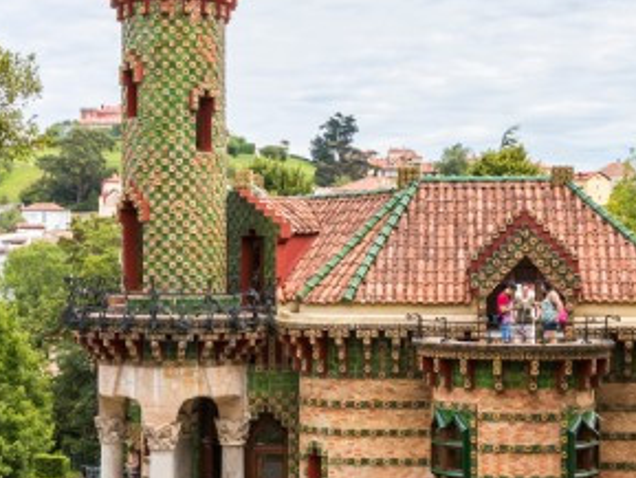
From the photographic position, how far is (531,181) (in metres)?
30.4

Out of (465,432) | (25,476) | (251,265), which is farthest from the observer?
(25,476)

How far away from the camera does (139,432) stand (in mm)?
32566

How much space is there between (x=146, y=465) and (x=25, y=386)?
1432 centimetres

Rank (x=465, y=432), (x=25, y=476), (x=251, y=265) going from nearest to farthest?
(x=465, y=432) < (x=251, y=265) < (x=25, y=476)

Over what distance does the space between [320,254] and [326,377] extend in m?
3.04

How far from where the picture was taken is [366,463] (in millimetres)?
28072

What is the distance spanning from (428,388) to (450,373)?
4.55 ft

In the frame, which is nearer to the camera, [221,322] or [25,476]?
[221,322]

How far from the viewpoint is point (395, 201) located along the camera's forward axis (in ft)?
99.0

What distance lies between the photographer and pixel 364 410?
2817 cm

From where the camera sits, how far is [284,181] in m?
59.1

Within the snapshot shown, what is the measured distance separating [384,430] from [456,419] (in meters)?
1.94

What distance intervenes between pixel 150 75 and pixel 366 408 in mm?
8360

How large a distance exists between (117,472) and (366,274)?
7.17m

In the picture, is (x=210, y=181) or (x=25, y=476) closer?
(x=210, y=181)

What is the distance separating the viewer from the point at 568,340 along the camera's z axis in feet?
87.6

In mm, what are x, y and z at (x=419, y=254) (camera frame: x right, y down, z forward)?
(2066, 314, 28801)

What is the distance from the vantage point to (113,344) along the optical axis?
29.1 m

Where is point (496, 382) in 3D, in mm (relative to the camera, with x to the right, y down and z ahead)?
(3314, 2662, 26271)

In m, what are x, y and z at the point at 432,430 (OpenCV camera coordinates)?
(2.25, 3.77, 27.76)

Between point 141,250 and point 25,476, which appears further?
point 25,476

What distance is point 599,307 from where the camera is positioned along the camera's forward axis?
92.2 feet
